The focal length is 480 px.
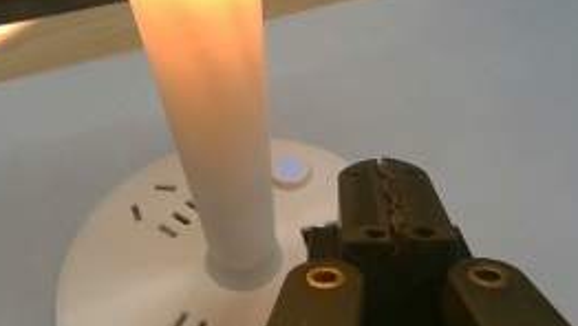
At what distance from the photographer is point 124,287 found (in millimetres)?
150

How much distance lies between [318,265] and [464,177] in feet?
0.534

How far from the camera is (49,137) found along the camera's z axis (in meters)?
0.241

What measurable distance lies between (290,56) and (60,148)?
0.131m

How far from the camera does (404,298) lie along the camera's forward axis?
0.251 ft

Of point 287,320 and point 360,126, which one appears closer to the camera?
point 287,320

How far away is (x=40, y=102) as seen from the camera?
0.847ft

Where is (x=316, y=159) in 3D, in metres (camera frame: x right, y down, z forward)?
(0.011, -0.001, 0.185)

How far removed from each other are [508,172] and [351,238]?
17.0 centimetres

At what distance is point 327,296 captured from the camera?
0.066 m

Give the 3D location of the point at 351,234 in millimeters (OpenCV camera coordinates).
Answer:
(11, 12, 79)

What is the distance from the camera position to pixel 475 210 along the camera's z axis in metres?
0.204

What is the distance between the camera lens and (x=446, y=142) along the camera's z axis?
0.233 metres

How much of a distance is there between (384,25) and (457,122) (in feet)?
0.313

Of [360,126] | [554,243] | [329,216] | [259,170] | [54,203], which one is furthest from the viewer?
[360,126]

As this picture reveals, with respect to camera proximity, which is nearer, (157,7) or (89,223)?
(157,7)

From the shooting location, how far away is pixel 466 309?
0.064m

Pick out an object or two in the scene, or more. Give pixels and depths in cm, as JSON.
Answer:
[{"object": "small button", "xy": [292, 172], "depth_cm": 17.8}]
